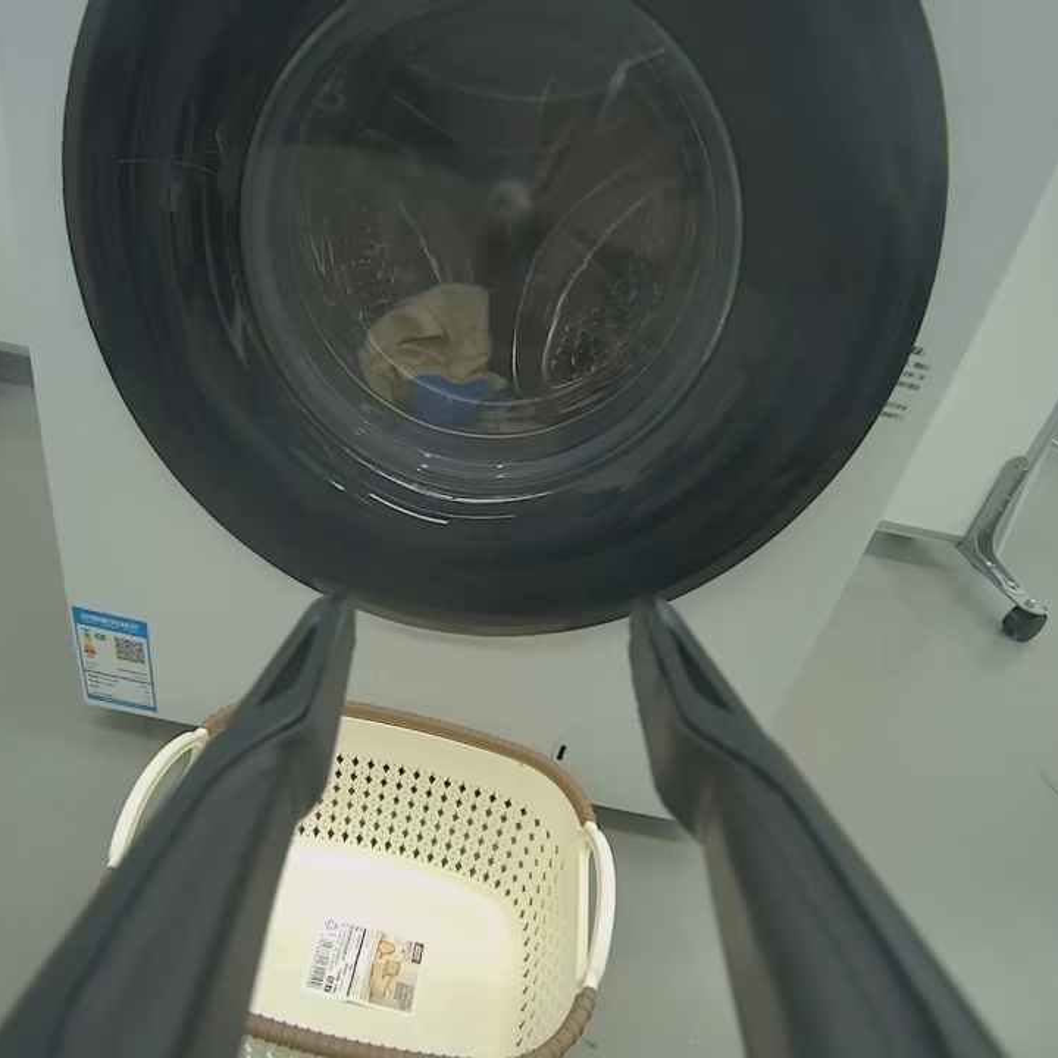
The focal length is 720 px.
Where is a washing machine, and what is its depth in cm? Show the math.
Position in the image: (484, 259)
Opposite edges: (38, 407), (929, 407)
Size in the image = 929 - 38 = 891 px
True size ≈ 57.8 cm
Distance = focal length * true size / size in the image = 720 * 57.8 / 891 = 46.7 cm
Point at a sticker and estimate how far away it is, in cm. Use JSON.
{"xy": [112, 637], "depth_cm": 59.0}
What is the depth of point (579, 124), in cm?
39.6
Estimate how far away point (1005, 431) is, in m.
1.114
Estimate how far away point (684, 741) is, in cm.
8.1
